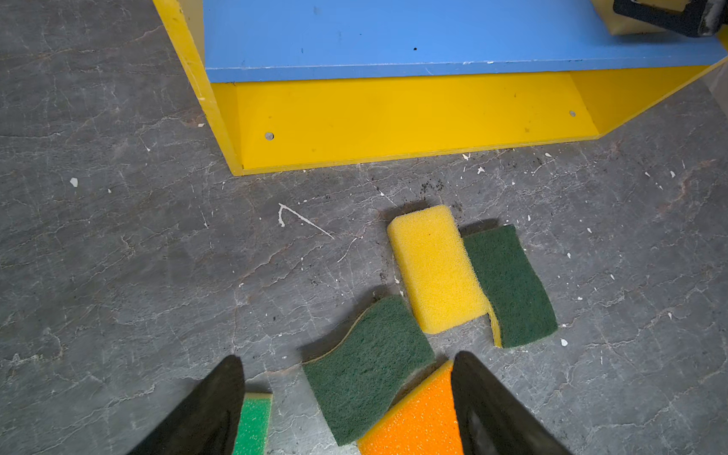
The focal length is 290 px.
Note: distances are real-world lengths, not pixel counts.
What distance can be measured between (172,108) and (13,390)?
0.27 m

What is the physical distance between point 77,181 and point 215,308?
0.610 feet

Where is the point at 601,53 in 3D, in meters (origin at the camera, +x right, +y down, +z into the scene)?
(0.210, -0.145, 0.258)

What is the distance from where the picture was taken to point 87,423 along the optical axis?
0.747 ft

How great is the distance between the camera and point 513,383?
310mm

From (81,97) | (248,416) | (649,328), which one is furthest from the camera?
(649,328)

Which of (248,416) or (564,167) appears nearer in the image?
(248,416)

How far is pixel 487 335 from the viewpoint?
1.044 feet

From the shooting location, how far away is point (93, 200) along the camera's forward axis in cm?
26.9

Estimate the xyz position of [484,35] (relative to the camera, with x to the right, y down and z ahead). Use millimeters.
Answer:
(99, -149, 234)

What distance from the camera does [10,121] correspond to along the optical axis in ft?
0.89

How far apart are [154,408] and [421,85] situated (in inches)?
16.89

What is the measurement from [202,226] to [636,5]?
42.7 cm

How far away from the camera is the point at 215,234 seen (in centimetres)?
28.5

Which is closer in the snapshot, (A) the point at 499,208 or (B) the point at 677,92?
(A) the point at 499,208

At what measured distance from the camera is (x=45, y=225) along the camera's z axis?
0.837 ft

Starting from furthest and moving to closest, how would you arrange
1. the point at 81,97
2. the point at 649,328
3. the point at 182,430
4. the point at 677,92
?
the point at 677,92 → the point at 649,328 → the point at 81,97 → the point at 182,430

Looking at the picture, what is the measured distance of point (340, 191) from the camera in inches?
12.85

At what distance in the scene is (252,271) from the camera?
0.932 ft

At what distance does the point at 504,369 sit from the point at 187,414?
32.0cm

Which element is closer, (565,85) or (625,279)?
(625,279)

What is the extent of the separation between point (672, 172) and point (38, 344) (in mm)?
780

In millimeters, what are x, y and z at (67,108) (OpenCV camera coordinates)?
(-320, -120, 286)
